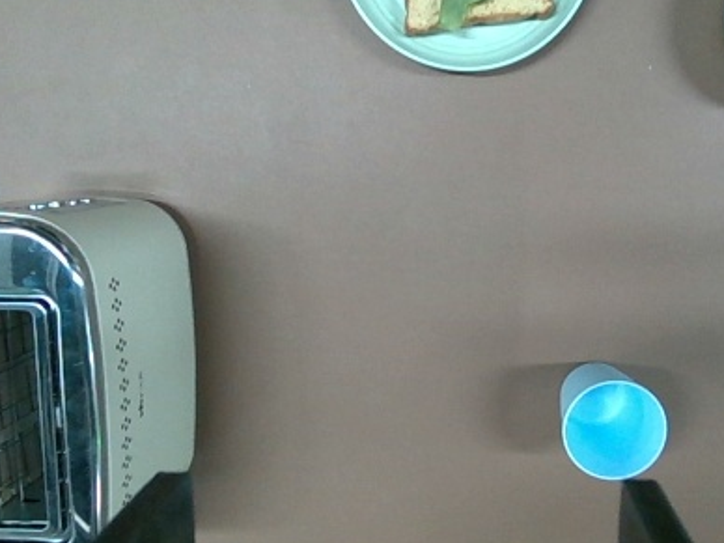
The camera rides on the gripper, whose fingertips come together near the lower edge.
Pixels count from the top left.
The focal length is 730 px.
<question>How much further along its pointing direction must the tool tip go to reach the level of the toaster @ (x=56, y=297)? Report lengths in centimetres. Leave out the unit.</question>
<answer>26.5</answer>
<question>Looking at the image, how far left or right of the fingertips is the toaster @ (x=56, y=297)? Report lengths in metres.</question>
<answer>left: 0.227</answer>
